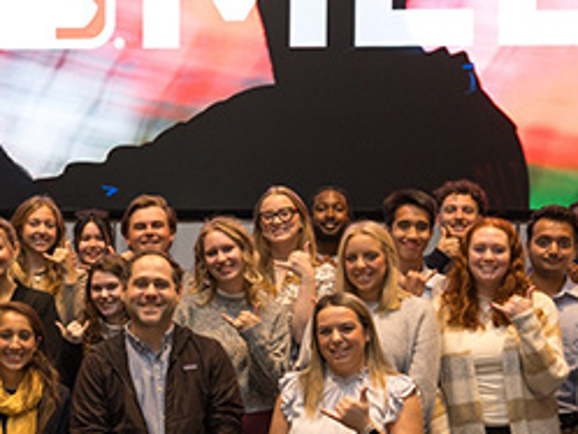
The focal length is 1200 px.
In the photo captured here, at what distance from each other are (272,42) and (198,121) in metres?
0.65

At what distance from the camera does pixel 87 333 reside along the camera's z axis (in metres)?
4.33

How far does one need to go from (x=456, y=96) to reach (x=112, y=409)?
395 cm

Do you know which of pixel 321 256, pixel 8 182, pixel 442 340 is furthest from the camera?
pixel 8 182

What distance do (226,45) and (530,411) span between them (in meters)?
3.52

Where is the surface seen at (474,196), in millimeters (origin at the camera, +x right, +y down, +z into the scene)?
(846, -95, 5738)

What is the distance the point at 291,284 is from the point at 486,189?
2768 mm

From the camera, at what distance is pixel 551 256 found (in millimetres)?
4944

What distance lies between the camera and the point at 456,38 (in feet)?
24.2

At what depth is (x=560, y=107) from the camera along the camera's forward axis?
740 cm

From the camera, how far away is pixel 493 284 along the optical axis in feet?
15.1

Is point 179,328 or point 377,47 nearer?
point 179,328

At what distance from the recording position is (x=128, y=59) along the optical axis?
725cm

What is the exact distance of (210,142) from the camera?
7279 mm

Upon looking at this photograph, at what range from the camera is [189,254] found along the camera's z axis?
7437mm

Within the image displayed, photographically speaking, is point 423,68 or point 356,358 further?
point 423,68

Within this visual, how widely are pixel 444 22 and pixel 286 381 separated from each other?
3.96m

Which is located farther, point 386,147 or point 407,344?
point 386,147

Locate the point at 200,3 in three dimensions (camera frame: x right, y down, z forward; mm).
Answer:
(-537, -1286, 7272)

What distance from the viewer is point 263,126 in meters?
7.31

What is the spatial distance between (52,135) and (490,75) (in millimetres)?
2645

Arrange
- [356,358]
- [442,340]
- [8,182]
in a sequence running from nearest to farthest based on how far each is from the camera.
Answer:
[356,358]
[442,340]
[8,182]

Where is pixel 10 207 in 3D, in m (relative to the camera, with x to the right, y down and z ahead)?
(-1.70, -0.06, 7.20)
